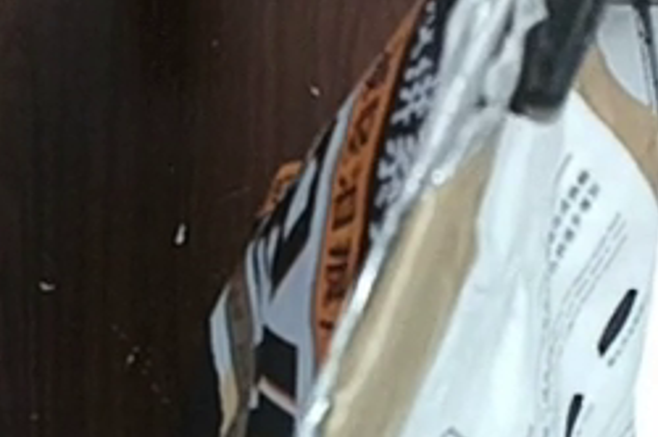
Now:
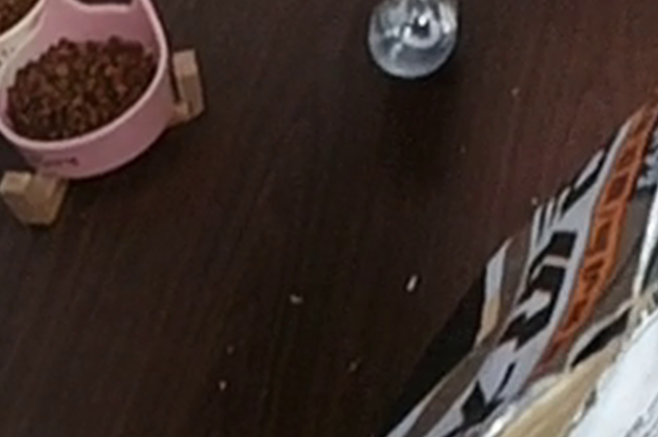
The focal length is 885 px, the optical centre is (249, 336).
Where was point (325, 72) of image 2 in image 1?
out of view
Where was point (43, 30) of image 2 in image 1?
out of view
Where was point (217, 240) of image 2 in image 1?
out of view
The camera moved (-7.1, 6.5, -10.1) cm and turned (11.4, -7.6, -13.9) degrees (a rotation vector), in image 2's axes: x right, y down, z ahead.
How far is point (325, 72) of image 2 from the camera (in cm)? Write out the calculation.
Same point in image 1: out of view, so can't triangulate
Estimated depth ~ 59.5 cm
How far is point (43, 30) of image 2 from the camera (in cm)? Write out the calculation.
Same point in image 1: out of view, so can't triangulate
Estimated depth ~ 59.5 cm
